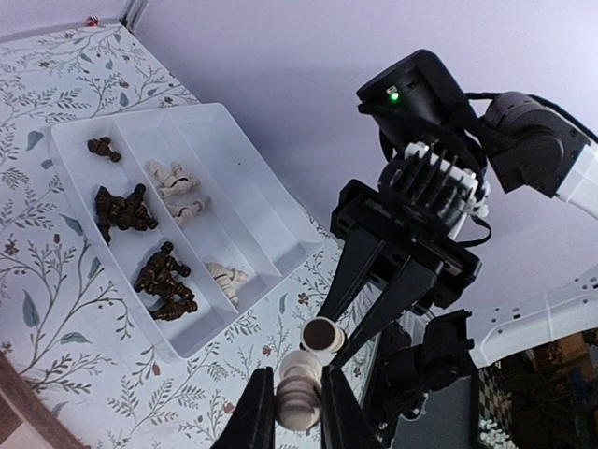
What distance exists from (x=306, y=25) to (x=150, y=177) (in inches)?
12.49

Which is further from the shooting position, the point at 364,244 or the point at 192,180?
the point at 192,180

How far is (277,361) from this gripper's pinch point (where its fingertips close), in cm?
26.1

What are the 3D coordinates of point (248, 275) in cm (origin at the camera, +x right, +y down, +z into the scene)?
(-5.5, 6.3, 35.7)

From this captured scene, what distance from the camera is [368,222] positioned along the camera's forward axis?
7.22 inches

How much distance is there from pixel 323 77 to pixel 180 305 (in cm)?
37.9

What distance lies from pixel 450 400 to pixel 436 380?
0.858 ft

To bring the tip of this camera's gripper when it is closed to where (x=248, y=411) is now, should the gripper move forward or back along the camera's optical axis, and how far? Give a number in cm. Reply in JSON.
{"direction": "back", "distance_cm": 2.6}

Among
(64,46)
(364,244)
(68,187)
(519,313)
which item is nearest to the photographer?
(364,244)

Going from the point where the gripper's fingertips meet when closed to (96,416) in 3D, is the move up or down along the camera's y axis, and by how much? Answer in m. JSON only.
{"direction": "down", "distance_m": 0.105}

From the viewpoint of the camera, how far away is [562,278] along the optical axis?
463mm

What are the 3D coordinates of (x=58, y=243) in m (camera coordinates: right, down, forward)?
(-0.219, 0.022, 0.237)

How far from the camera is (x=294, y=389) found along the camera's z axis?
0.082m

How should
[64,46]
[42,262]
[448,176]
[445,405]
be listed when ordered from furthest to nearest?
1. [445,405]
2. [64,46]
3. [42,262]
4. [448,176]

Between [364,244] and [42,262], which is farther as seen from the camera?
[42,262]

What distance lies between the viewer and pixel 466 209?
108mm

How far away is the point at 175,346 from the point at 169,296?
0.047m

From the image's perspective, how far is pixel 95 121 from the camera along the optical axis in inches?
11.43

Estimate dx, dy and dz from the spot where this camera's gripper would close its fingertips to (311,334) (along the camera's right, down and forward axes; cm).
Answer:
(0.7, 0.1, 4.8)

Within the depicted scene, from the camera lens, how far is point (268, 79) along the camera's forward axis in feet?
1.599

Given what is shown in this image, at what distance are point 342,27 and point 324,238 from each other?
0.330 meters

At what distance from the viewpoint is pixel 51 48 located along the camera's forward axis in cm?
32.3

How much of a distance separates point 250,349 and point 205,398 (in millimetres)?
78

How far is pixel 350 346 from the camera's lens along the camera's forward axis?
0.164m

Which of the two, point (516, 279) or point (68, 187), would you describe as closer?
point (68, 187)

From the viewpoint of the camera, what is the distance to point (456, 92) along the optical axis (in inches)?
7.63

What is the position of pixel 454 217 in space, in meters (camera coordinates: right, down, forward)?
(0.058, -0.001, 0.107)
